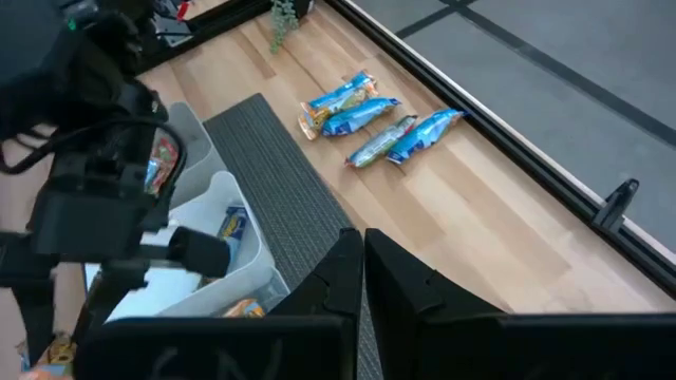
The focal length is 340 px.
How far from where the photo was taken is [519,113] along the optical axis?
1.524 meters

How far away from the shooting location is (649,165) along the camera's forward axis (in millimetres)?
1308

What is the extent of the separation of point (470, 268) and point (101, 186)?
14.62 inches

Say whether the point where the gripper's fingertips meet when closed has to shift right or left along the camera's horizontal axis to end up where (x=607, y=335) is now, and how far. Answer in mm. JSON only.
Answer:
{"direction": "right", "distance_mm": 18}

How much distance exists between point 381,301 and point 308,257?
1.201 feet

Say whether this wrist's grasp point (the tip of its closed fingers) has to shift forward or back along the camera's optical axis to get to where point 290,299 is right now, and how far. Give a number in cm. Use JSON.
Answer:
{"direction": "back", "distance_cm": 4.5}

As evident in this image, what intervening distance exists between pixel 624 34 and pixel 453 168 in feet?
6.169

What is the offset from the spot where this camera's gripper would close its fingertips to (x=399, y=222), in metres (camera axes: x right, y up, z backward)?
(0.072, -0.026, -0.339)

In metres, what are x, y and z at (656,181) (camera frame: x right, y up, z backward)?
(1.195, 0.025, -1.271)

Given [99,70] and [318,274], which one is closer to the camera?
[318,274]

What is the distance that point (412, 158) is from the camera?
494mm

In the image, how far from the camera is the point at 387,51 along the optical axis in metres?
0.618

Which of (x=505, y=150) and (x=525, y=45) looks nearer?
(x=505, y=150)

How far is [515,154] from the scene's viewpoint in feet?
1.510

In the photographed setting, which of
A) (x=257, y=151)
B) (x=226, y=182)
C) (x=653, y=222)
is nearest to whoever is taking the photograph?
(x=226, y=182)

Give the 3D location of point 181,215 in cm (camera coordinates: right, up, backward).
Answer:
(-20.4, -3.7, -45.3)

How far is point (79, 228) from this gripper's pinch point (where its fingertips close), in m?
0.196

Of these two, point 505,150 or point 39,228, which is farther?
point 505,150

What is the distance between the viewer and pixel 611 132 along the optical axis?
140.6cm

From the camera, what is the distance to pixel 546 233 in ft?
1.341

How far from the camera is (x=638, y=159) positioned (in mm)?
1324

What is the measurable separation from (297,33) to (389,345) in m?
0.708

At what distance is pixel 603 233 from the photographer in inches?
15.36

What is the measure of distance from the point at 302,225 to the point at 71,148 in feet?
0.944

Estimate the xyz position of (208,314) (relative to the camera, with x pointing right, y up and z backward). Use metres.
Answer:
(-0.144, -0.143, -0.389)

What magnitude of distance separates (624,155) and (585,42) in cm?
68.7

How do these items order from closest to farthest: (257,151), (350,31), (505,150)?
(505,150)
(257,151)
(350,31)
